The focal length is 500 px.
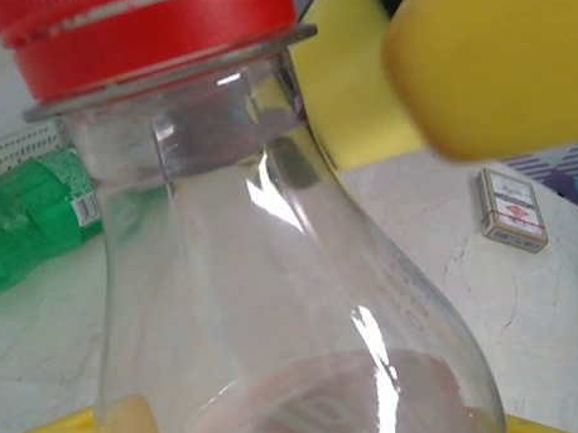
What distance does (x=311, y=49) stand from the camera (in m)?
0.13

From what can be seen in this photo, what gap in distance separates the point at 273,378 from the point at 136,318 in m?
0.02

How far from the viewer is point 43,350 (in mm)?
285

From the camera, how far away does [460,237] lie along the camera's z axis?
0.46 m

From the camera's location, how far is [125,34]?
50 millimetres

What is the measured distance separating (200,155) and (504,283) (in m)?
0.43

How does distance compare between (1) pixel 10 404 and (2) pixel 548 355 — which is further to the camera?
(2) pixel 548 355

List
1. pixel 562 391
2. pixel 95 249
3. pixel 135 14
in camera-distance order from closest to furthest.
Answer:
pixel 135 14
pixel 95 249
pixel 562 391

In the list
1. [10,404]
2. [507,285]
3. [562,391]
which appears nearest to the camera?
[10,404]

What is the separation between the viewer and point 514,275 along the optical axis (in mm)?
444

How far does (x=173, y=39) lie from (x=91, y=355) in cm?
28.1

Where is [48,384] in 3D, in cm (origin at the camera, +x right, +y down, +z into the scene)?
(-13.4, 9.4, 27.3)

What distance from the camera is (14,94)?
328 mm

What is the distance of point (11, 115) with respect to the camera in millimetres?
320

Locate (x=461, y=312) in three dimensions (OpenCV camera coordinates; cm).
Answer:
(14.0, 7.8, 39.5)

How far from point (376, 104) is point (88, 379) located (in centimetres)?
23.8

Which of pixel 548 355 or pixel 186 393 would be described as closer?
pixel 186 393

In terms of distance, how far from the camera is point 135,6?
0.163ft

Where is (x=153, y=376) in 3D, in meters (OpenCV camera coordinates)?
(-0.016, 0.019, 0.057)

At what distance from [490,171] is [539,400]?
0.25 m

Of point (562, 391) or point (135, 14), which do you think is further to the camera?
point (562, 391)

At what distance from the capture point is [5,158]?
0.32m

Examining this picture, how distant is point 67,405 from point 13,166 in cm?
15.5
